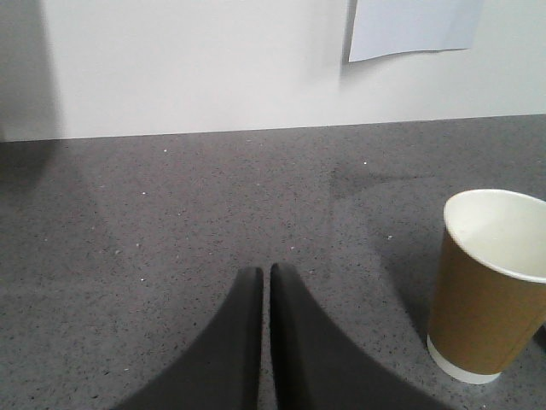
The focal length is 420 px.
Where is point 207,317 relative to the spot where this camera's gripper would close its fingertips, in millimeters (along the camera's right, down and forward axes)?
(-50, 85, 251)

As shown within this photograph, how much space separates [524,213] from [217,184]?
0.339 metres

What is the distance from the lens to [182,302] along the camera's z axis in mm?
385

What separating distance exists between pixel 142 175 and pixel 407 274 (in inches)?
13.91

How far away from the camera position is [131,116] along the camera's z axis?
650 mm

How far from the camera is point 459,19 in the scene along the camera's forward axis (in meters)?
0.580

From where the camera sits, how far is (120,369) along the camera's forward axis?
33.3 cm

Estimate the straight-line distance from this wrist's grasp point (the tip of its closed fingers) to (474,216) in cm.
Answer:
26.2

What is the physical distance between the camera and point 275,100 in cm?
64.9

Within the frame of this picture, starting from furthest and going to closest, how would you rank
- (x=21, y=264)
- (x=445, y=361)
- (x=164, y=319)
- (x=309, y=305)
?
(x=21, y=264) > (x=164, y=319) > (x=445, y=361) > (x=309, y=305)

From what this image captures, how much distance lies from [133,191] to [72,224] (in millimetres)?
82

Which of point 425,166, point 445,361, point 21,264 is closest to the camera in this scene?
point 445,361

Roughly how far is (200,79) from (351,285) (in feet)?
1.243

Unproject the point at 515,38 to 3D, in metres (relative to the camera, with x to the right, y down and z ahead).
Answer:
(0.363, -0.214, 0.614)

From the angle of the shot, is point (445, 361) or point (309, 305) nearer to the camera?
point (309, 305)

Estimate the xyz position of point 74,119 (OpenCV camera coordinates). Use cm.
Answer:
(-28.7, -10.2, 64.4)

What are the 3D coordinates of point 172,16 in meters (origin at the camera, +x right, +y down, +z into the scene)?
(-0.122, -0.227, 0.568)

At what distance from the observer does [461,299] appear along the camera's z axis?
0.293 metres

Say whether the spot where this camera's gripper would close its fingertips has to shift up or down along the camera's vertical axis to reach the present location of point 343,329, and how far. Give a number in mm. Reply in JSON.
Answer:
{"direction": "down", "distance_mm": 91}

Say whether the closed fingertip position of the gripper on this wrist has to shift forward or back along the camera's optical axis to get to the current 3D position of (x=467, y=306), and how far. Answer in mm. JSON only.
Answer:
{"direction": "forward", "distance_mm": 170}

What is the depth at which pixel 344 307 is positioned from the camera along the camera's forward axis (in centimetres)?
37.7

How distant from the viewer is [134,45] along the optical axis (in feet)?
1.926

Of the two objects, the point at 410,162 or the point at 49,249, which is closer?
the point at 49,249

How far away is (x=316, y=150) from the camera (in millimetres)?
611

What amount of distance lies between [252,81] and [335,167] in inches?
7.17

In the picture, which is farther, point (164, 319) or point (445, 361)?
point (164, 319)
